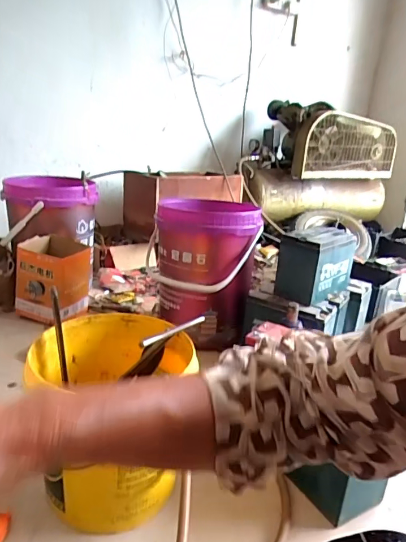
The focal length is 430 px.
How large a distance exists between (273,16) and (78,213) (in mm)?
1351

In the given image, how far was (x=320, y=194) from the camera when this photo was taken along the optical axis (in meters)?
2.15

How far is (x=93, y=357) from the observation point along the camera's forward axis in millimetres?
806

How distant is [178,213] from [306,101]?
191.8cm

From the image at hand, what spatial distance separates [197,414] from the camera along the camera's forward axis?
0.937ft

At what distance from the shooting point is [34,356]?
2.242 ft

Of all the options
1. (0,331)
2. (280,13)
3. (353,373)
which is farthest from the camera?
(280,13)

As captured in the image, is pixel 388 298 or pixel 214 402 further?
pixel 388 298

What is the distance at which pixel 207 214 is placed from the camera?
1096mm

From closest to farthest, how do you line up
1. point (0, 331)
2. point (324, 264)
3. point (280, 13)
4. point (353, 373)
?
point (353, 373) → point (324, 264) → point (0, 331) → point (280, 13)

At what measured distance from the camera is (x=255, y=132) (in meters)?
2.31

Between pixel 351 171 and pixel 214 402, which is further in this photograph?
pixel 351 171

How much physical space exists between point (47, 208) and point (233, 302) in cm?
64.5

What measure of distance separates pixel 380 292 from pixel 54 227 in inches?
43.20

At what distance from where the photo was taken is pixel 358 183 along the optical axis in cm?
226.4

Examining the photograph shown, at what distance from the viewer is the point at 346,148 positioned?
6.746 ft

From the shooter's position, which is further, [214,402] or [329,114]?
[329,114]

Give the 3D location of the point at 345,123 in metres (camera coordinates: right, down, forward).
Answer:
(0.686, -0.711, 2.055)

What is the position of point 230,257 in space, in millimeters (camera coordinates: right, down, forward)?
(72, -35, 1130)

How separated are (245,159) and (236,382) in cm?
185.9

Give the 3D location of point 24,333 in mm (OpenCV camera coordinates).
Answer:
(-542, 189, 1294)

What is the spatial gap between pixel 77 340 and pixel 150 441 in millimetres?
548

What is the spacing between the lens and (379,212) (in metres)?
2.33
